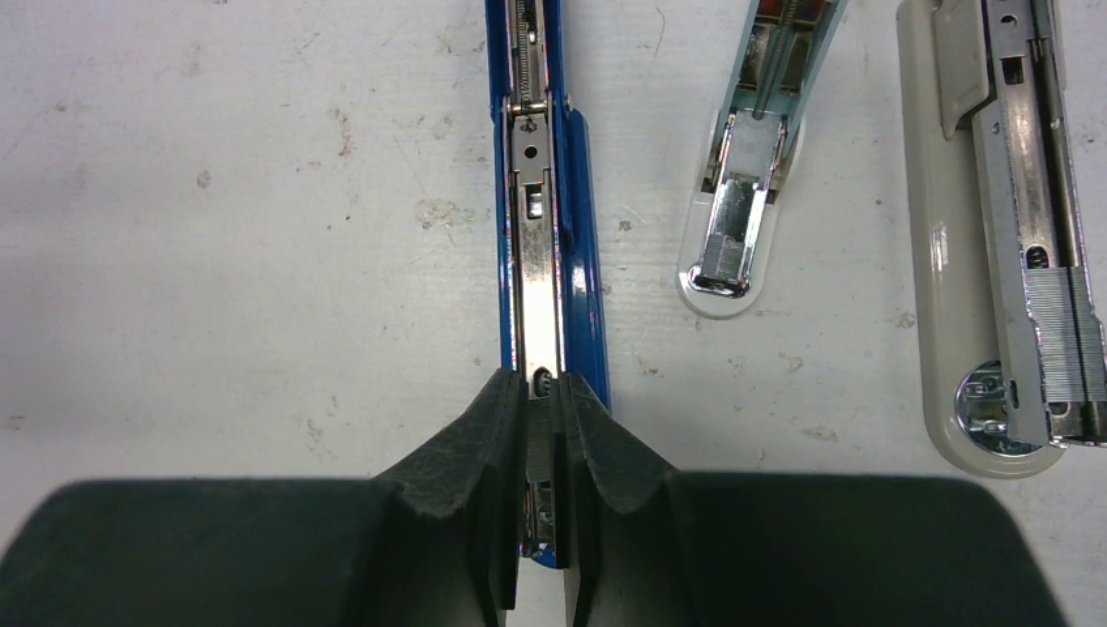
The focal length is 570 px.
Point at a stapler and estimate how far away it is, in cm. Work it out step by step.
Location: (751, 153)
Edges: (710, 139), (792, 163)
Span in pixels = √((792 − 710)² + (163 − 139)²) = 85 px
True span ≈ 2.5 cm
Depth = focal length × true span ÷ span in pixels = 570 × 2.5 ÷ 85 = 16.8 cm
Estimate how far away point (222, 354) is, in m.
0.216
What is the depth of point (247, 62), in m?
0.223
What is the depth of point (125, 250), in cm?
22.6
